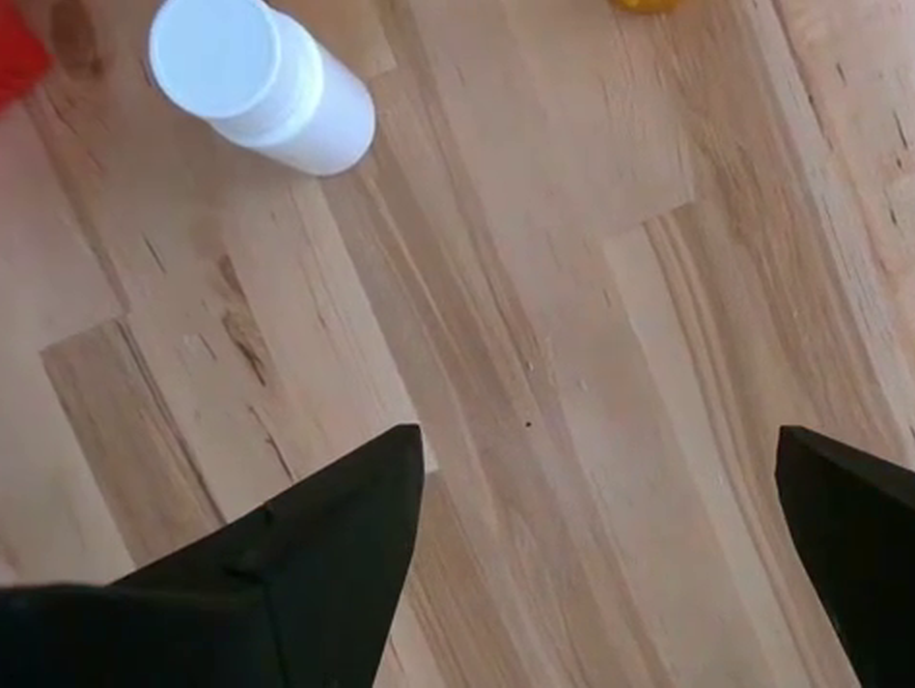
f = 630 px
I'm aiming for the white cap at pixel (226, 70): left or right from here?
left
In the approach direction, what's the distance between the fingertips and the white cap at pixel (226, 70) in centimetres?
8.0 centimetres
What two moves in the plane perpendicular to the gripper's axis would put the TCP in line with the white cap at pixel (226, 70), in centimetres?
left: 9.5 centimetres, then up: 6.5 centimetres
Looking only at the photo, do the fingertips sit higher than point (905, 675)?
yes
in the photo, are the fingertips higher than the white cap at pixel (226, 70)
no
